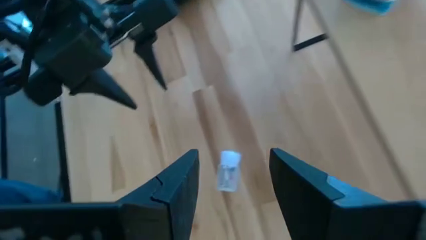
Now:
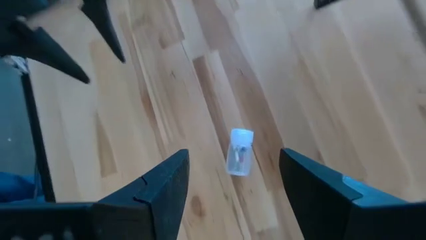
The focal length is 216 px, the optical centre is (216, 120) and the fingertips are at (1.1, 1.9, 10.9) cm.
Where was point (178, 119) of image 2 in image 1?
[179, 142]
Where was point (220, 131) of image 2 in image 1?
[213, 153]
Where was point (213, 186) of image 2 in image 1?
[206, 202]
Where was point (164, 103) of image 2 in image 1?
[167, 127]
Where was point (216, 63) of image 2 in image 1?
[212, 95]
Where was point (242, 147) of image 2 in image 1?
[231, 167]
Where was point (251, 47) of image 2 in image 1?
[241, 82]
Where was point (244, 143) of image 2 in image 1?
[233, 164]
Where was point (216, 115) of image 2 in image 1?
[210, 140]
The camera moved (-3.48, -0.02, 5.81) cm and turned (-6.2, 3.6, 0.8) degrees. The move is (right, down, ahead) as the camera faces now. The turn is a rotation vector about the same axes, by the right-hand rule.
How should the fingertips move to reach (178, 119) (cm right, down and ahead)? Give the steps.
In image 1: (179, 142)
Lens distortion: small
Without the rotation = (179, 142) rotated by (6.2, -3.6, -0.8) degrees = (165, 119)
Shift in x = 165 - 178 = -13 px
Pixels from centre = 165 - 216 = -51 px
Depth = (focal length × move right - pixels from centre × move ahead) / shift = (216 × (-3.48) - (-51) × 5.81) / (-13) = (-751.68 - (-296.31)) / (-13) = -455.37 / (-13) = 35.0 cm
Right of the camera = (x - centre x) × depth / focal length = (178 - 216) × 35.0 / 216 = -6.2 cm
Down from the camera = (y - centre y) × depth / focal length = (119 - 120) × 35.0 / 216 = -0.2 cm
From the fingertips = (right, down, depth) - fingertips = (-6.2, -0.2, 35.0) - (1.1, 1.9, 10.9) = (-7.3, -2.1, 24.1) cm
Between the fingers? no
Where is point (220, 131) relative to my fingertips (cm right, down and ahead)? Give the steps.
In image 1: (213, 153)
Lens distortion: small
Without the rotation = (213, 153) rotated by (6.2, -3.6, -0.8) degrees = (200, 130)
Shift in x = 200 - 220 = -20 px
Pixels from centre = 200 - 216 = -16 px
Depth = (focal length × move right - pixels from centre × move ahead) / shift = (216 × (-3.48) - (-16) × 5.81) / (-20) = (-751.68 - (-92.96)) / (-20) = -658.72 / (-20) = 32.9 cm
Right of the camera = (x - centre x) × depth / focal length = (220 - 216) × 32.9 / 216 = 0.6 cm
Down from the camera = (y - centre y) × depth / focal length = (131 - 120) × 32.9 / 216 = 1.7 cm
From the fingertips = (right, down, depth) - fingertips = (0.6, 1.7, 32.9) - (1.1, 1.9, 10.9) = (-0.5, -0.2, 22.0) cm
Between the fingers? no
